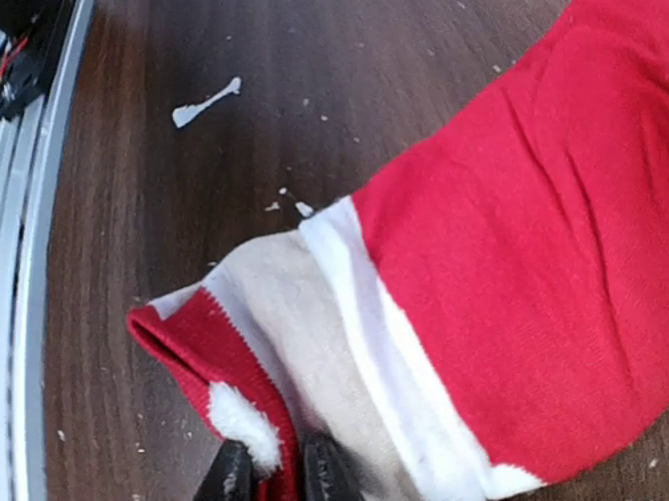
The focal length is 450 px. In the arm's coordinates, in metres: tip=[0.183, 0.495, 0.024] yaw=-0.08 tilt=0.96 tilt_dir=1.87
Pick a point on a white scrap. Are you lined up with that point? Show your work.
White scrap: pixel (185, 114)
Spot straight below the gripper: (276, 457)
Offset right in the image ≈ -0.042 m
Offset up in the image ≈ 0.118 m
Image right, in the arm's axes = (cos(yaw), sin(yaw)) = (cos(-0.08), sin(-0.08)) = (0.997, -0.080)
Image up, in the arm's axes = (-sin(yaw), cos(yaw)) = (0.080, 0.997)
Move = offset right · image right + offset up · image up = -0.042 · (0.997, -0.080) + 0.118 · (0.080, 0.997) = (-0.032, 0.121) m
Target = tip + move = (0.183, 0.495) + (-0.032, 0.121) = (0.151, 0.616) m
Length of the move = √((-0.032)² + 0.121²) = 0.125 m
Lined up (within 0.02 m)? 0.125 ≥ 0.02, so no
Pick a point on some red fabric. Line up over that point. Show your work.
Red fabric: pixel (527, 231)
Spot straight below the gripper: (276, 457)
Offset right in the image ≈ 0.060 m
Offset up in the image ≈ 0.041 m
Image right, in the arm's axes = (cos(yaw), sin(yaw)) = (cos(-0.08), sin(-0.08)) = (0.997, -0.080)
Image up, in the arm's axes = (-sin(yaw), cos(yaw)) = (0.080, 0.997)
Move = offset right · image right + offset up · image up = 0.060 · (0.997, -0.080) + 0.041 · (0.080, 0.997) = (0.063, 0.036) m
Target = tip + move = (0.183, 0.495) + (0.063, 0.036) = (0.246, 0.531) m
Length of the move = √(0.063² + 0.036²) = 0.073 m
Lined up before the move (within 0.02 m)? 0.073 ≥ 0.02, so no
